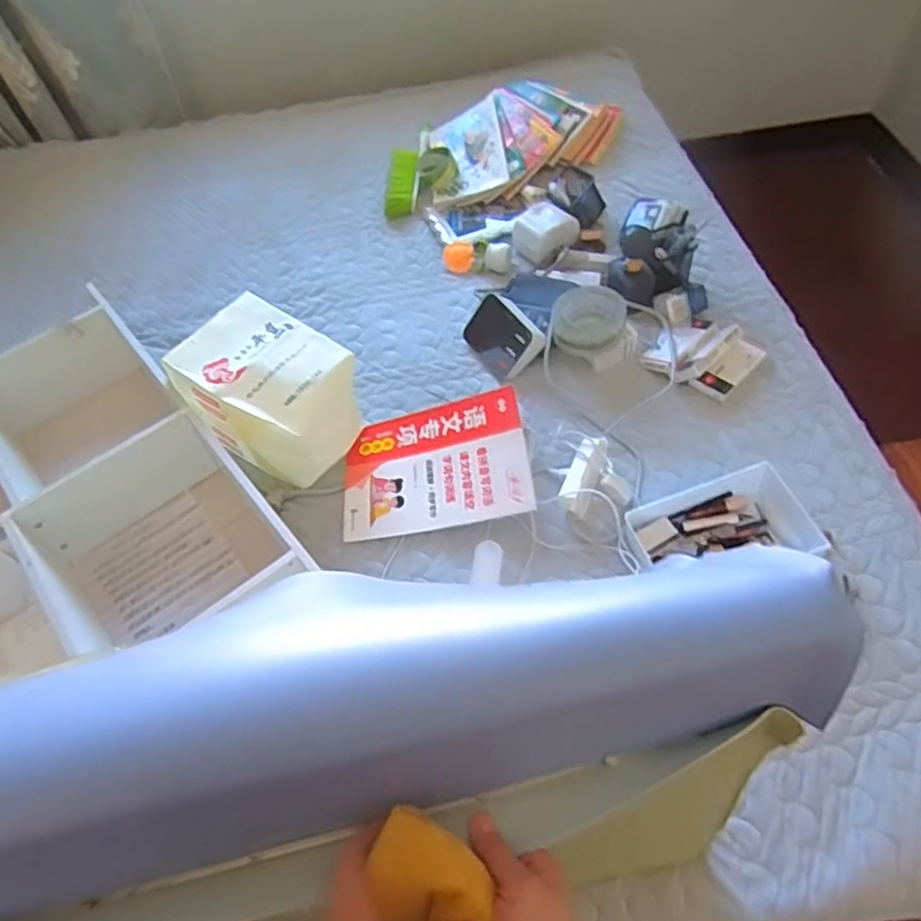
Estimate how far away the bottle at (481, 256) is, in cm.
128.1
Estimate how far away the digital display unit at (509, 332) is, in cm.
112.5
